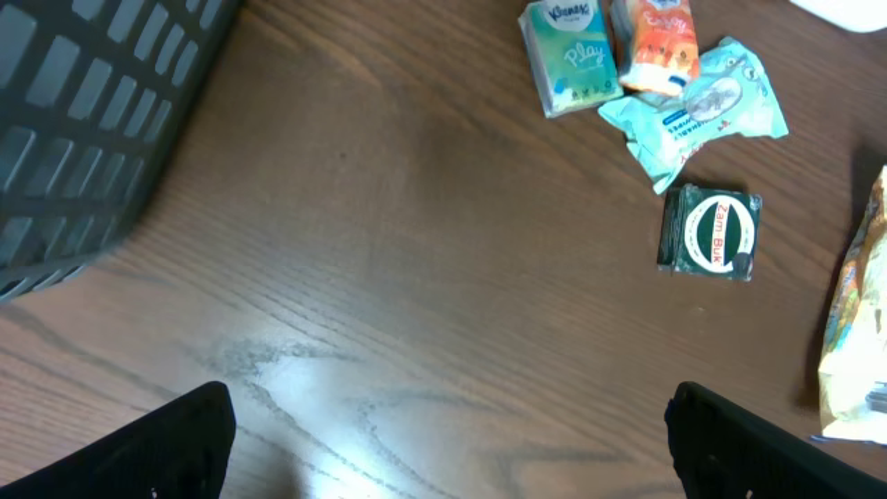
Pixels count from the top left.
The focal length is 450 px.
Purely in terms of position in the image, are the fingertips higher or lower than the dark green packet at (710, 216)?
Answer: The fingertips are lower in the image.
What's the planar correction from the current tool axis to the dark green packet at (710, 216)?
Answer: Go 19.0 centimetres to the right and 4.8 centimetres down.
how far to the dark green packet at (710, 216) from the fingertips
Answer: Distance is 30.1 centimetres.
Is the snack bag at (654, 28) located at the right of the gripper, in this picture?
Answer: Yes.
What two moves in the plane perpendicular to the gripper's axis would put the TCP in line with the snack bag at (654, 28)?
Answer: To line the gripper up with the snack bag at (654, 28) in its own frame, it should move 13.4 centimetres to the right and 7.4 centimetres up.
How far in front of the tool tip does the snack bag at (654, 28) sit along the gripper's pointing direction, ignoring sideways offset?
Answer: About 25.2 centimetres, forward only.
